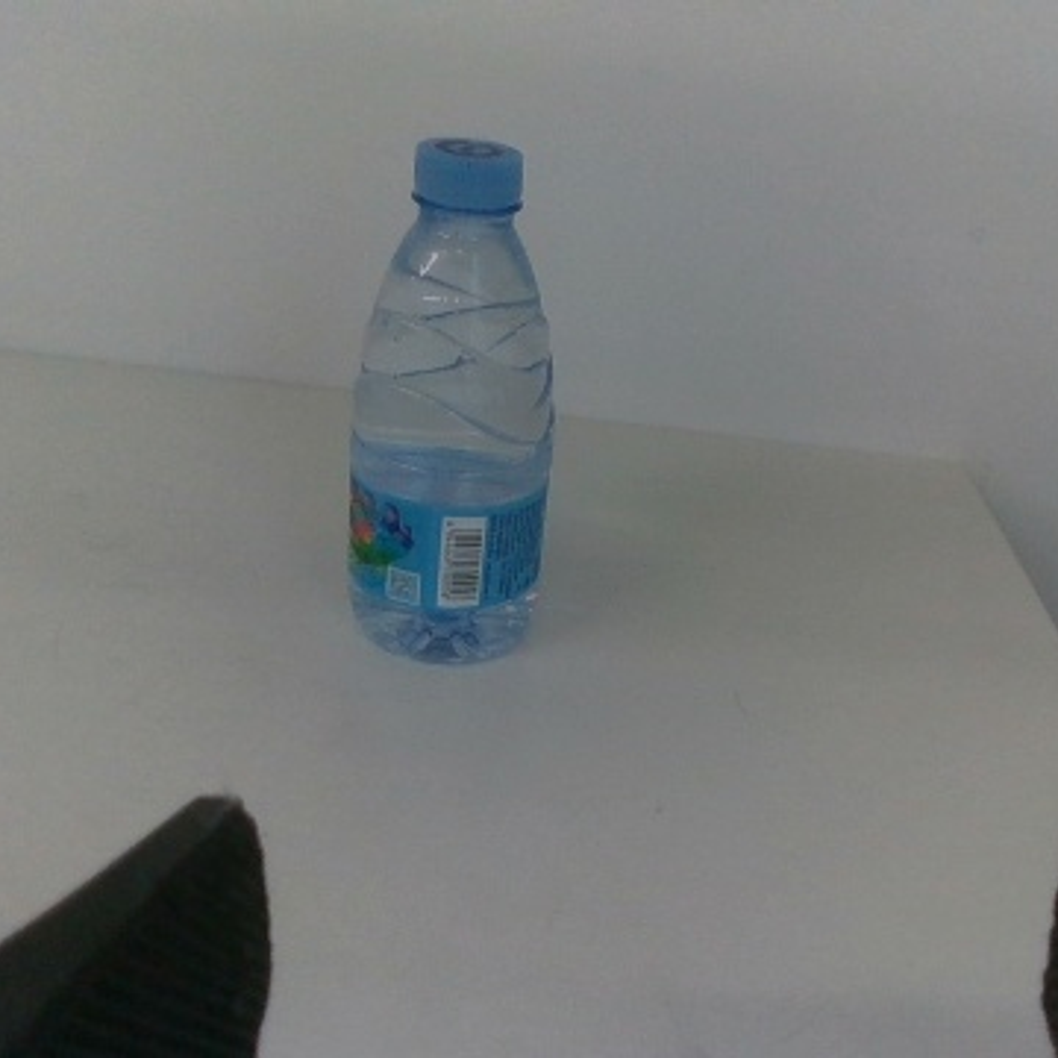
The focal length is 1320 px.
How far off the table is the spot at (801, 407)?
Around 26 millimeters.
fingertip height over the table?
Around 166 millimeters.
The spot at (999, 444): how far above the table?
Around 19 millimeters.
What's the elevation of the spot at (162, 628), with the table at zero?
Around 0 millimeters.
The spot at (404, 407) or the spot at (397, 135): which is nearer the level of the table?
The spot at (404, 407).
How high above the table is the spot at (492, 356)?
Around 109 millimeters.
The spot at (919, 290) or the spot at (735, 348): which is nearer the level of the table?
The spot at (735, 348).
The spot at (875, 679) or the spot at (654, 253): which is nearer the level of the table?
The spot at (875, 679).
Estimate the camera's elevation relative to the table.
Around 246 millimeters.
